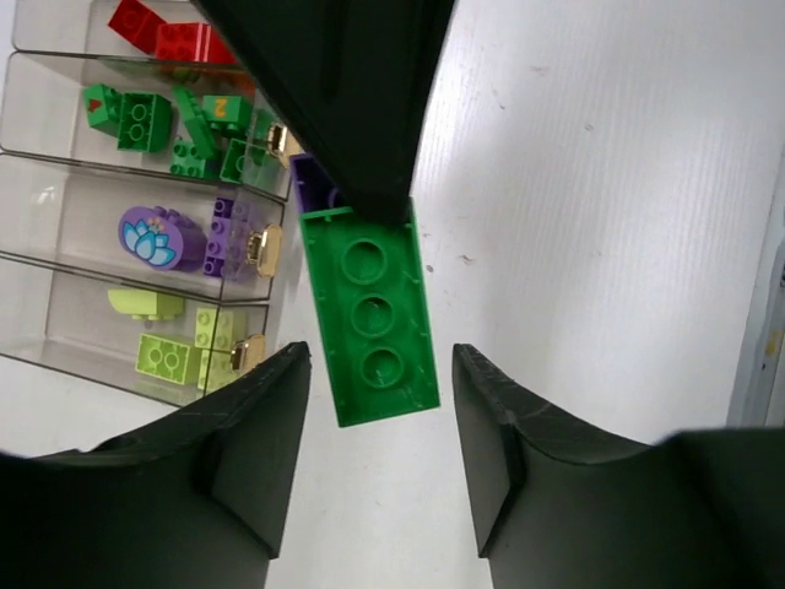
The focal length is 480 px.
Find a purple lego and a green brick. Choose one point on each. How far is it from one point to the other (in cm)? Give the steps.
Purple lego: pixel (160, 236), depth ~ 36.8 cm
Green brick: pixel (102, 98), depth ~ 38.1 cm
Offset in the image plane ~ 12.4 cm
Depth offset = 38.1 - 36.8 = 1.3 cm
Distance = sqrt(offset in the image plane**2 + depth offset**2) = sqrt(12.4**2 + 1.3**2) = 12.5 cm
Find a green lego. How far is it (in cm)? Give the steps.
Position in the image: (363, 264)
Opposite edges: (319, 321), (424, 301)
Span in pixels = sqrt((424 - 319)**2 + (321 - 301)**2) = 107 px
True span ~ 3.0 cm
Depth = focal length * true span / span in pixels = 480 * 3.0 / 107 = 13.5 cm
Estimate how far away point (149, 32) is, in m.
0.39
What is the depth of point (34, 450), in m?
0.45
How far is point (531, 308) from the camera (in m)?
0.33
